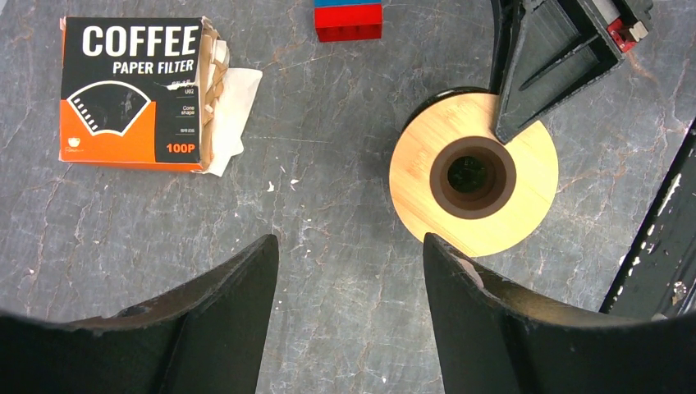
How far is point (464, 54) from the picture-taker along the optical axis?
1.167ft

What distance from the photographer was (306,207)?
1.193ft

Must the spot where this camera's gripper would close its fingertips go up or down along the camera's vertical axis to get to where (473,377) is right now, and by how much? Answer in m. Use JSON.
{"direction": "down", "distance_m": 0.025}

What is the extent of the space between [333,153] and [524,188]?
0.18 metres

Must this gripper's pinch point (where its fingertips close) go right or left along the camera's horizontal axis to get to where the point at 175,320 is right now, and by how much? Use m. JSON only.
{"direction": "left", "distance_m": 0.031}

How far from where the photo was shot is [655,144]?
346 mm

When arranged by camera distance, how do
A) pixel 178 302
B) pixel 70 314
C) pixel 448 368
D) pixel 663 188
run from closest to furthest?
1. pixel 178 302
2. pixel 448 368
3. pixel 663 188
4. pixel 70 314

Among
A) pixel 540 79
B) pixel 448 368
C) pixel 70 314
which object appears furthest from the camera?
pixel 70 314

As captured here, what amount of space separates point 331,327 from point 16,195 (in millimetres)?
367

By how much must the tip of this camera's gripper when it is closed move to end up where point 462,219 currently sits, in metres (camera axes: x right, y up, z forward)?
(0.082, 0.003, 0.111)

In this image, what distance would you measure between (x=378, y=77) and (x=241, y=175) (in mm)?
172

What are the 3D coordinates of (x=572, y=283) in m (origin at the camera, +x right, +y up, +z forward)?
(0.217, -0.085, 0.350)

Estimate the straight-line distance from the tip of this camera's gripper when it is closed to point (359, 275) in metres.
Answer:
0.22

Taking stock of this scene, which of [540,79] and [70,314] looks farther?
[70,314]

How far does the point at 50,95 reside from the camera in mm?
378

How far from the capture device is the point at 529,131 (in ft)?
0.82

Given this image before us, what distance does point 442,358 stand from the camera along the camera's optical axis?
117 millimetres

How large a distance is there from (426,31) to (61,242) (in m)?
0.44

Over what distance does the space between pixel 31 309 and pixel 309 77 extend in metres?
0.39

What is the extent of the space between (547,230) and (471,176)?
0.442 ft

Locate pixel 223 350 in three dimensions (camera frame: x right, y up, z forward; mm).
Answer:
(-32, -37, 87)

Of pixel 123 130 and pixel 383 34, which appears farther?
pixel 383 34

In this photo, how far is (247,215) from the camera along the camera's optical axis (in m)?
0.37

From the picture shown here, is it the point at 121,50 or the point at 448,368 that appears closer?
the point at 448,368

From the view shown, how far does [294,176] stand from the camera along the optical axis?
1.195ft

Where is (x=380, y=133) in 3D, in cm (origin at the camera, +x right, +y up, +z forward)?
(2.7, 6.6, 36.0)

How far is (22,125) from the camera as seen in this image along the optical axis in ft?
1.25
